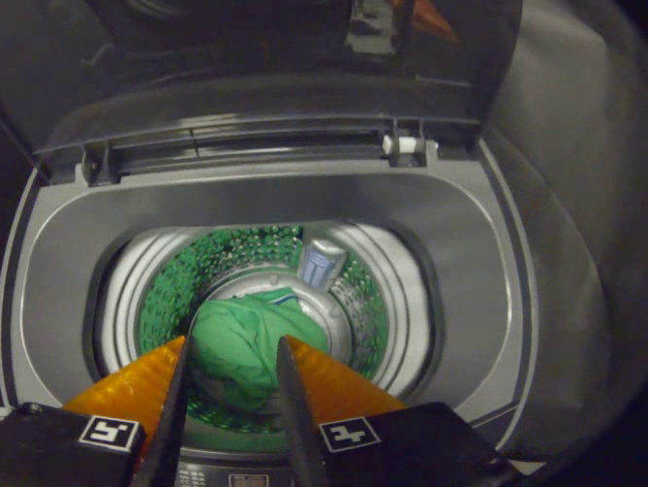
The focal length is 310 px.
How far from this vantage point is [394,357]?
0.771 feet

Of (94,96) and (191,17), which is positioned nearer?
(191,17)

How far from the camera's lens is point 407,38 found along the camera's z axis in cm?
14.8

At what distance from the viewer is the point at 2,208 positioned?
17.0 cm

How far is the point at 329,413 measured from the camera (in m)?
0.091

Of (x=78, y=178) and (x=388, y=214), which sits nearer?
(x=78, y=178)

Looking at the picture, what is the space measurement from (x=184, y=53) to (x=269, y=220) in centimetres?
15.1

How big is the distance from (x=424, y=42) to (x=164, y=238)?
25.9 cm

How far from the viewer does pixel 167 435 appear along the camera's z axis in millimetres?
67

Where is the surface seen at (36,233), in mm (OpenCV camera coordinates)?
(-199, -3, 150)

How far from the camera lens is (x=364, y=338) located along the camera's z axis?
0.244 m

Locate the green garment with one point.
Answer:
[243,346]

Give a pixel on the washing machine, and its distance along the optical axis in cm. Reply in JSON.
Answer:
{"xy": [486, 255], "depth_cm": 19.0}

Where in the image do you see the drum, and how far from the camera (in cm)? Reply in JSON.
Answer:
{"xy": [379, 308], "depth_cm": 25.0}

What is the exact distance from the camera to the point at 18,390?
10.8 centimetres

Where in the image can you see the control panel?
[247,485]

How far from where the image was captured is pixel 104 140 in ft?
0.523

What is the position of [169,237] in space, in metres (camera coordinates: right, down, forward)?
(-0.125, -0.005, 0.231)

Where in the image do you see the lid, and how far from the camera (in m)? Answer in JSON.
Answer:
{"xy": [234, 12], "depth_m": 0.115}

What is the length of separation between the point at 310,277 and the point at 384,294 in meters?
0.065

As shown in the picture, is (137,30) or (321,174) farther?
(321,174)
